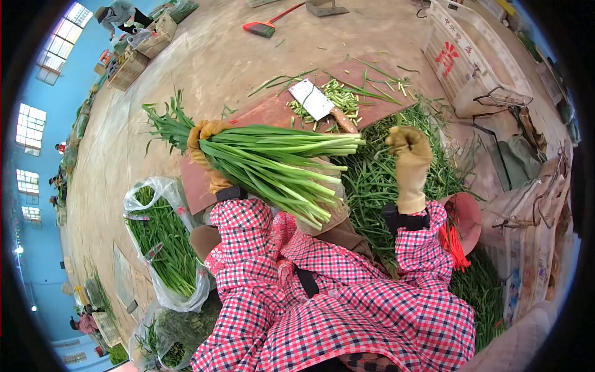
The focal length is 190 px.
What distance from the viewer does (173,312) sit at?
2.123 feet

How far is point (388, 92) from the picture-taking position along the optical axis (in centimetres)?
52.4

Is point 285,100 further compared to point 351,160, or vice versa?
point 351,160

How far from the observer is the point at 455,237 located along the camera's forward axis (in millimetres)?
647

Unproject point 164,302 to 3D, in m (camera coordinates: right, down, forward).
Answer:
(-0.581, 0.493, 0.580)

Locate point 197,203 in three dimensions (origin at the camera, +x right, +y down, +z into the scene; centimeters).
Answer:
(-37.5, 4.8, 65.2)

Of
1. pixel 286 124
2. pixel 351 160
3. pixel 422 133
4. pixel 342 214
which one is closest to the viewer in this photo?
pixel 422 133

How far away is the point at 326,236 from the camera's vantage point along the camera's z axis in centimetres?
43.3

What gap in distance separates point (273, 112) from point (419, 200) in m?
0.51

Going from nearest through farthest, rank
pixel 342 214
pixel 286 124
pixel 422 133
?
pixel 422 133
pixel 342 214
pixel 286 124

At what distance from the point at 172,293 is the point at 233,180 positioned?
2.761ft

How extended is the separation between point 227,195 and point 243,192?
0.100ft

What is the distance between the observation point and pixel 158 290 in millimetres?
597

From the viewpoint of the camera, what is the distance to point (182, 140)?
334 mm

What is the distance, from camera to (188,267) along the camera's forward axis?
73.9 cm

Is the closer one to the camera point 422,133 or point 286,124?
point 422,133

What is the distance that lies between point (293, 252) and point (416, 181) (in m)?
0.34

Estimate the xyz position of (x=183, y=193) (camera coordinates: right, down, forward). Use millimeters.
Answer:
(-502, 14, 738)

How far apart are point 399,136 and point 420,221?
160 millimetres

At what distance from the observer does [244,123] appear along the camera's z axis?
0.62 metres

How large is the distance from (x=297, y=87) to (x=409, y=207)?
1.701 ft

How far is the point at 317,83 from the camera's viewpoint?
581mm

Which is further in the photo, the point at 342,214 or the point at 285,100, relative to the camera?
the point at 285,100
